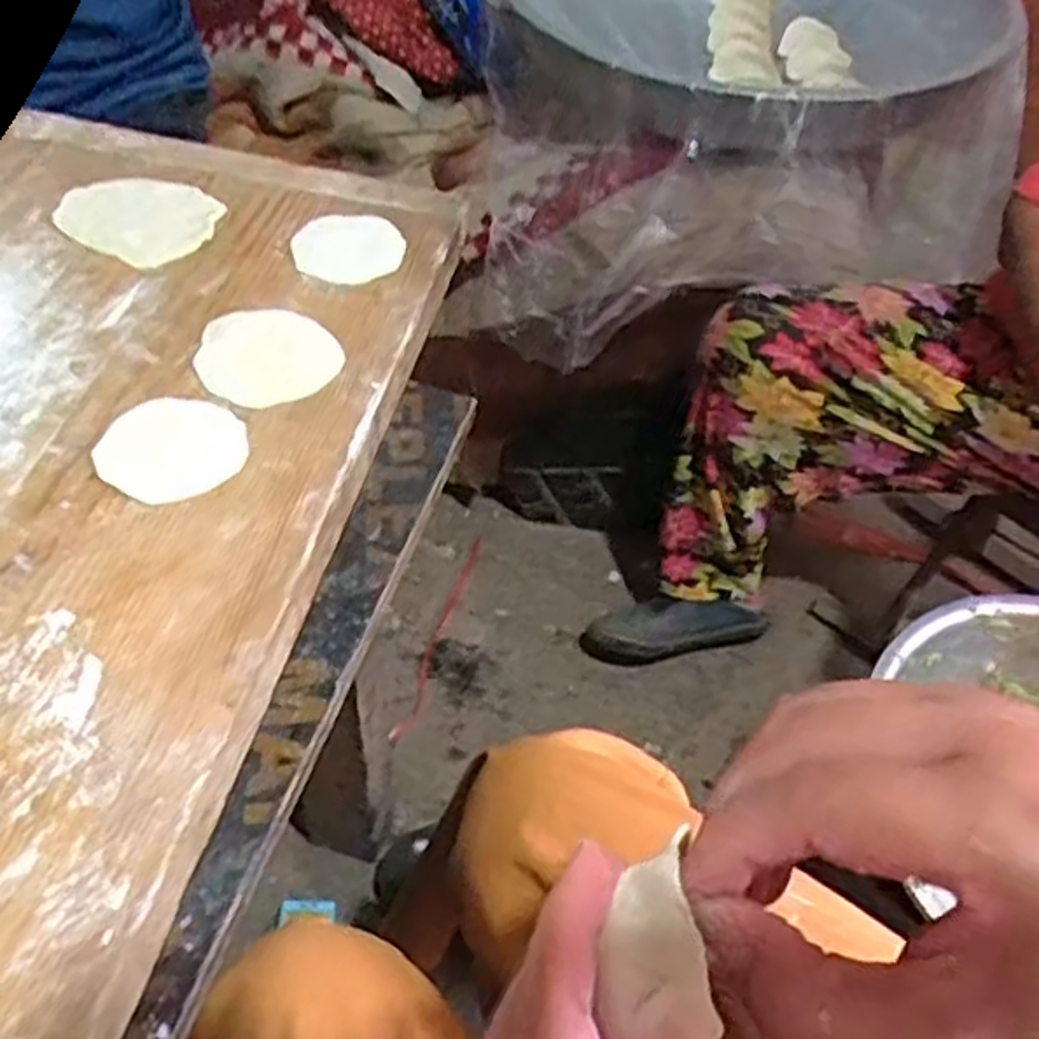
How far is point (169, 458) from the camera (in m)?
0.486
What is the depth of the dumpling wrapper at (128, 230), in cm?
60.9
